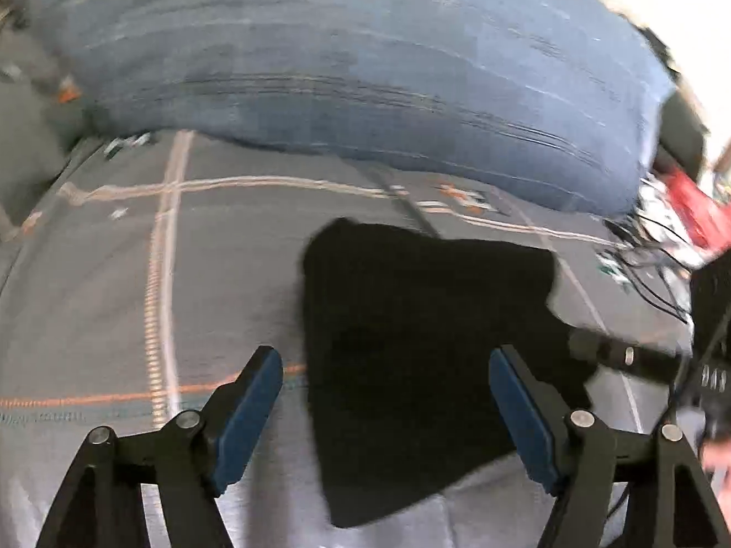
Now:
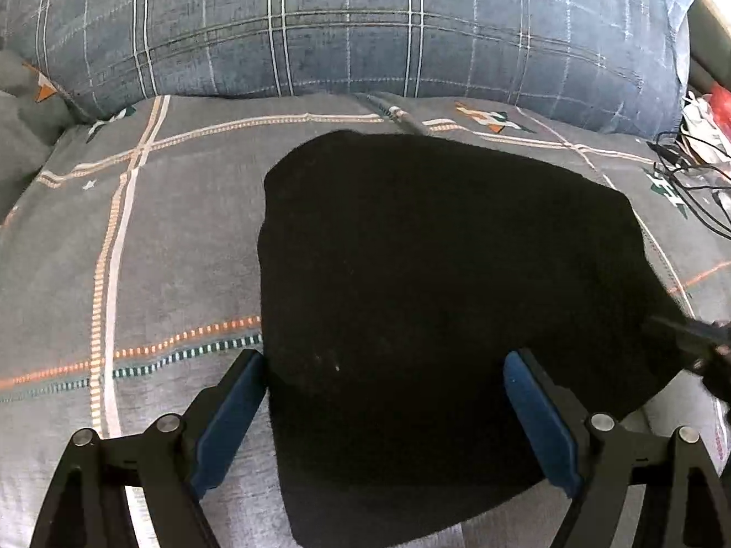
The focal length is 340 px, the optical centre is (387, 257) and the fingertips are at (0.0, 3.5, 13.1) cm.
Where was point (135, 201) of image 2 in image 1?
[177, 244]
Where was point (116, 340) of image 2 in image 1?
[177, 377]
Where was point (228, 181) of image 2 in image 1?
[265, 242]
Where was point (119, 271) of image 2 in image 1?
[170, 312]
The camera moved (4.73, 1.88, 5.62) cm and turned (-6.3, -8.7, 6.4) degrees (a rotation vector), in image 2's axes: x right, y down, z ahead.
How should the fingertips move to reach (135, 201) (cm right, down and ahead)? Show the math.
In image 1: (177, 244)
Lens distortion: too large to triangulate
Estimated depth ≈ 18.3 cm
Right of the camera ≈ -17.3 cm
Down from the camera ≈ -3.8 cm
From the fingertips = (right, down, depth) - fingertips = (-17.3, -3.8, 18.3) - (0.0, 3.5, 13.1) = (-17.3, -7.3, 5.2) cm
If I closed now, would that point be between the fingertips? no
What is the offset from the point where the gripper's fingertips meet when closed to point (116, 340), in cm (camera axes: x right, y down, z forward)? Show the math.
In image 1: (177, 377)
Lens distortion: too large to triangulate
Estimated depth ≈ 12.4 cm
Right of the camera ≈ -13.4 cm
Down from the camera ≈ 4.1 cm
From the fingertips = (right, down, depth) - fingertips = (-13.4, 4.1, 12.4) - (0.0, 3.5, 13.1) = (-13.4, 0.6, -0.7) cm
If I closed now, would that point be between the fingertips? no
